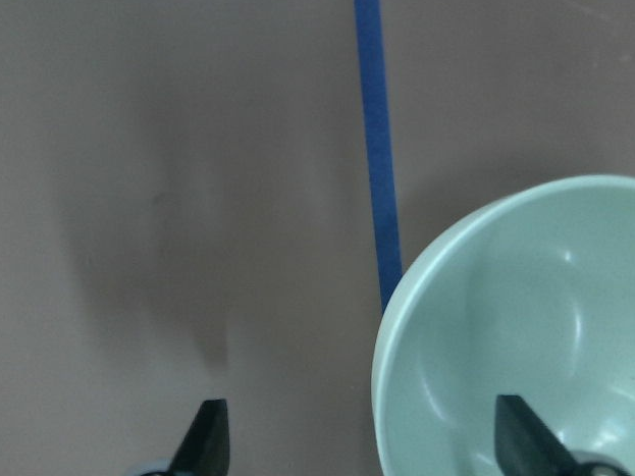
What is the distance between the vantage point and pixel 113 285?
0.174 metres

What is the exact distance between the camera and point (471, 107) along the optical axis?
0.607ft

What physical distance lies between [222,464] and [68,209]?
0.335 feet

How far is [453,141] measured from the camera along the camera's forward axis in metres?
0.186

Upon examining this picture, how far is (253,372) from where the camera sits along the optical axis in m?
0.186

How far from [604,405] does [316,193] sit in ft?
0.469

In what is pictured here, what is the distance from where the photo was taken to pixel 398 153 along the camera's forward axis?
0.183 meters

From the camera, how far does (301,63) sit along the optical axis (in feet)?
0.570

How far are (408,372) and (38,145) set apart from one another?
0.155m

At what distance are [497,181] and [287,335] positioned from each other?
10.5 cm

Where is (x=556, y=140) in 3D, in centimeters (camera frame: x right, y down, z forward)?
(9.7, -4.0, 19.2)

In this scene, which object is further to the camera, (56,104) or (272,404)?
(272,404)

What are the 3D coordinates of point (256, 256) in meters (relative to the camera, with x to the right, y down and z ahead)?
(-0.023, 0.007, 0.180)

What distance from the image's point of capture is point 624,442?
180mm

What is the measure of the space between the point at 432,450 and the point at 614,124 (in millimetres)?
151

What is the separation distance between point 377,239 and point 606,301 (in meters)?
0.092

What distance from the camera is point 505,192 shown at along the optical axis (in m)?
0.192

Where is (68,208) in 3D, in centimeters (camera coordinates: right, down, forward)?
(-8.8, -1.0, 16.8)

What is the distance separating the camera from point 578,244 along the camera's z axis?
172mm

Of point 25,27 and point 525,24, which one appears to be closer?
point 25,27

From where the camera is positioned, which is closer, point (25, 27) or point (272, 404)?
point (25, 27)
